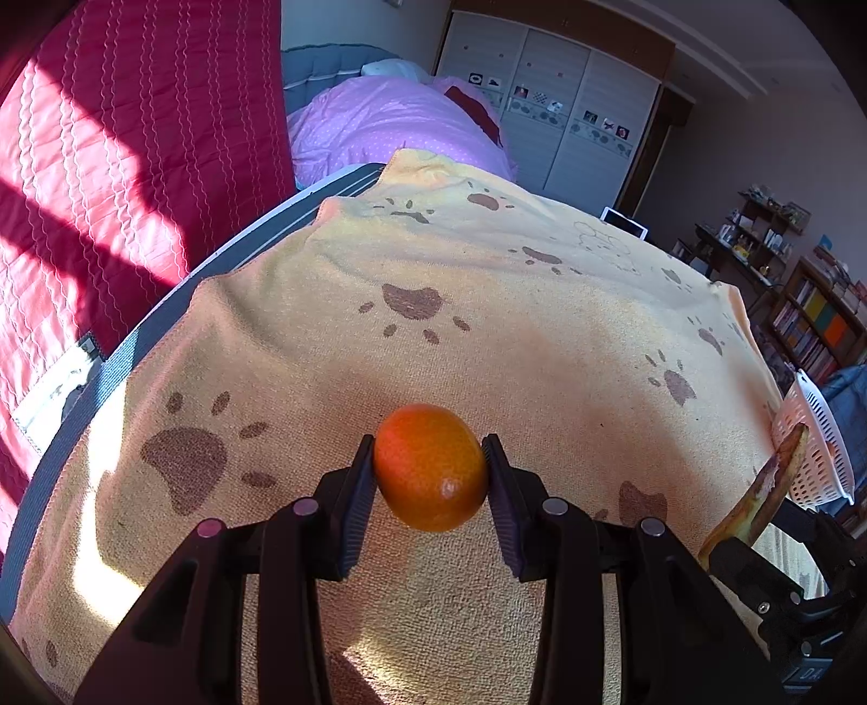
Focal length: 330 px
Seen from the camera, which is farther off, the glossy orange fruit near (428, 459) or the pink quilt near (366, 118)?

The pink quilt

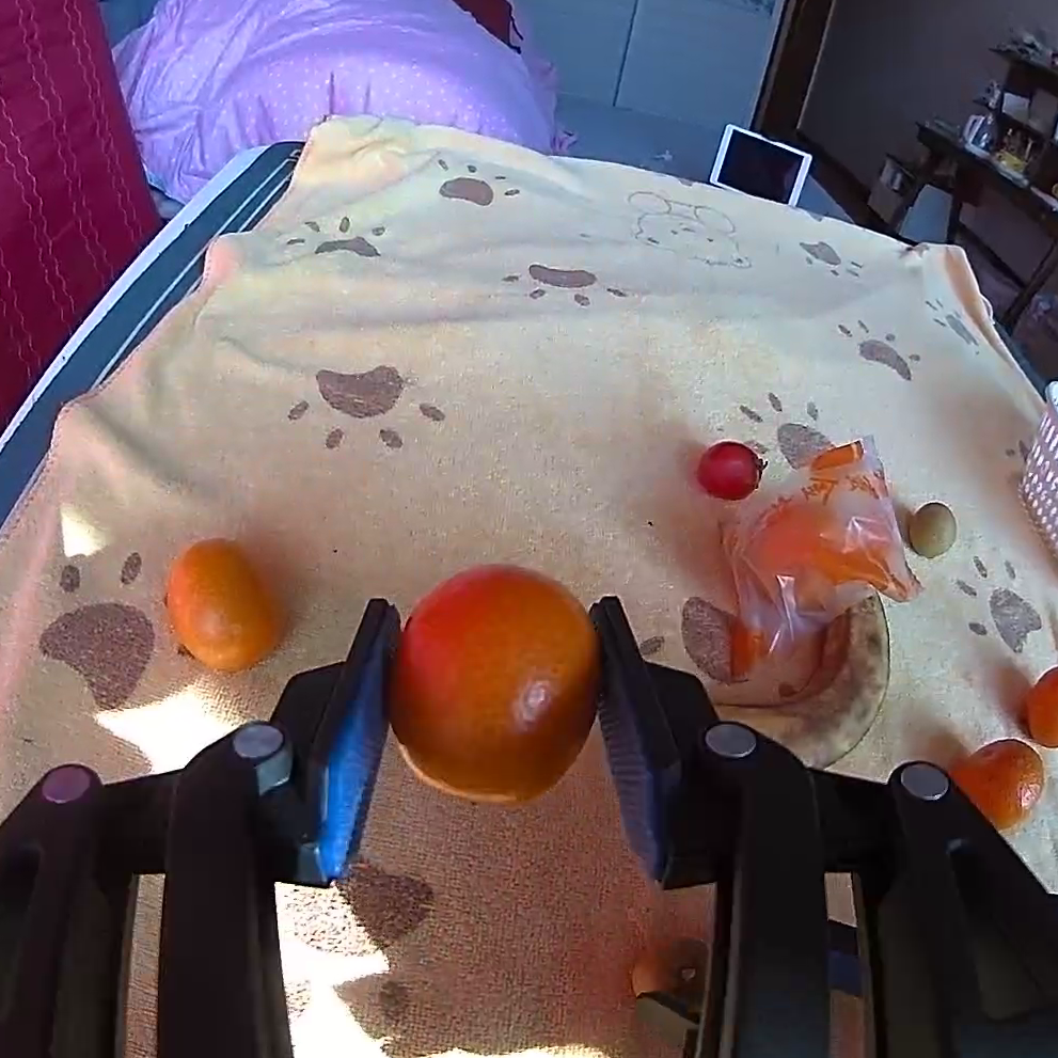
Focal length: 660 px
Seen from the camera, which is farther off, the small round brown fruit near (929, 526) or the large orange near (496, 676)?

The small round brown fruit

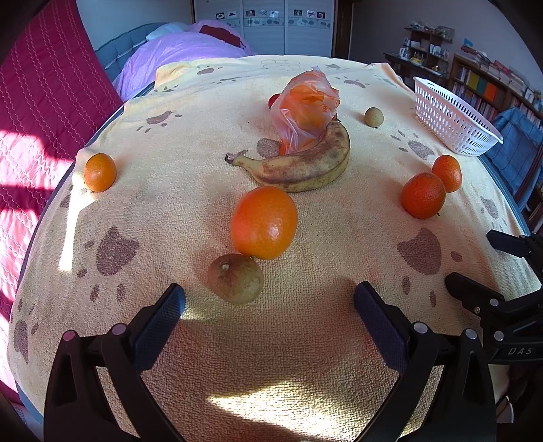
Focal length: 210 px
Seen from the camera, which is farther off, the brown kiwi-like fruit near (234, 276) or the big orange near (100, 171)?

The big orange

